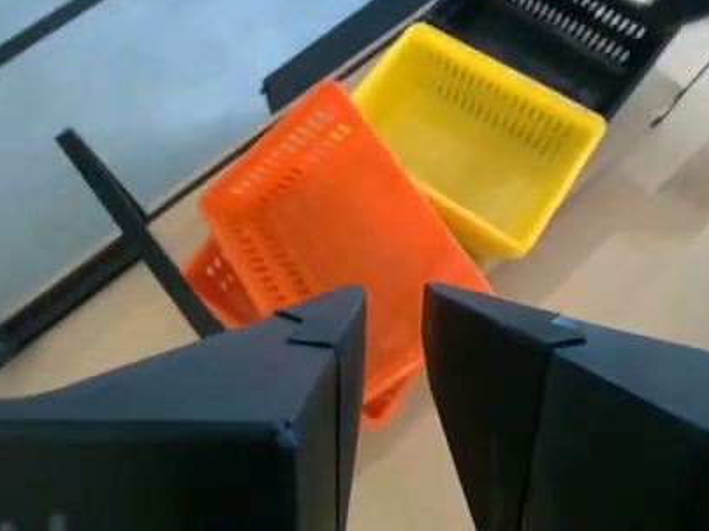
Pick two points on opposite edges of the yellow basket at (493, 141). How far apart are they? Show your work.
Actual size ≈ 15.6 cm
Edge pixels: (364, 79), (562, 201)
Apparent size = √((562 - 364)² + (201 - 79)²) = 233 px
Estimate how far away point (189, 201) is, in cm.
47.3
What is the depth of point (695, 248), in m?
0.46
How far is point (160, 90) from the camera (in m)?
1.53
